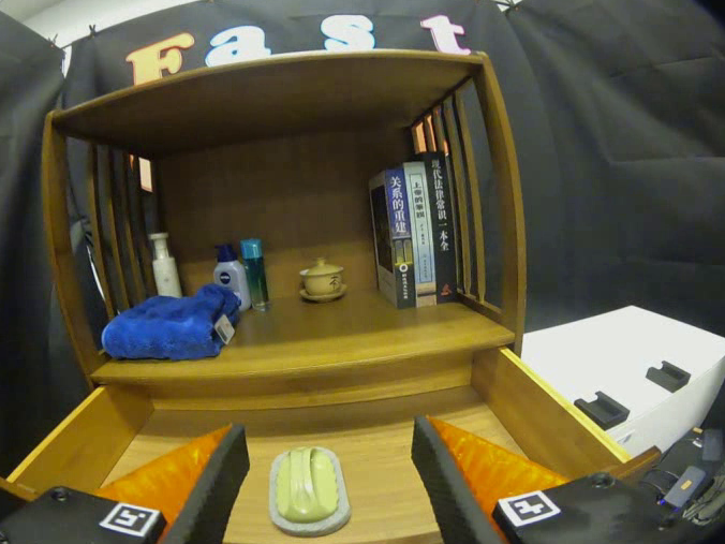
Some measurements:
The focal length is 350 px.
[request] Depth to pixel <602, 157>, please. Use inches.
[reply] Approximately 39 inches.
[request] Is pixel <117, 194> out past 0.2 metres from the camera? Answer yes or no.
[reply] Yes.
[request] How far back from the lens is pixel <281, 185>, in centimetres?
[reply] Approximately 69 centimetres.
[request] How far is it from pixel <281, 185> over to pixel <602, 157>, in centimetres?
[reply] Approximately 112 centimetres.
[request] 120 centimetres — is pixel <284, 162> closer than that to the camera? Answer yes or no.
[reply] Yes.
